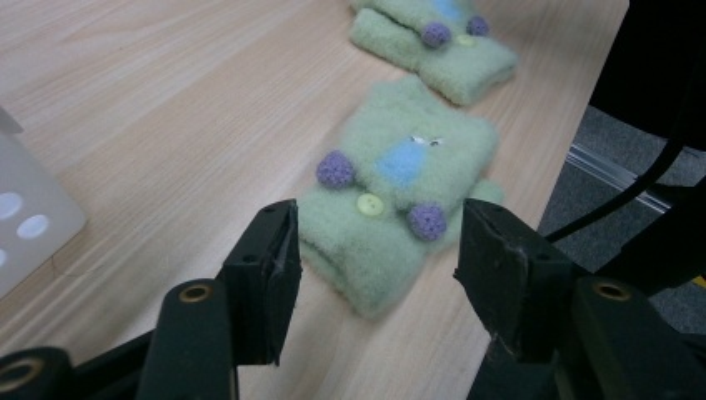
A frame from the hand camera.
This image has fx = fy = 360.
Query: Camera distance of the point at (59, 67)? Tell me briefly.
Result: Around 183 millimetres.
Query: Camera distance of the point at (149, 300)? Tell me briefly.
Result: Around 136 millimetres.
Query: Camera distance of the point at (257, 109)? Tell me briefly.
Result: Around 191 millimetres.
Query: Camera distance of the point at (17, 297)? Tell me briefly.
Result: Around 129 millimetres.
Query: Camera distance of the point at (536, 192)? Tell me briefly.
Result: Around 195 millimetres.
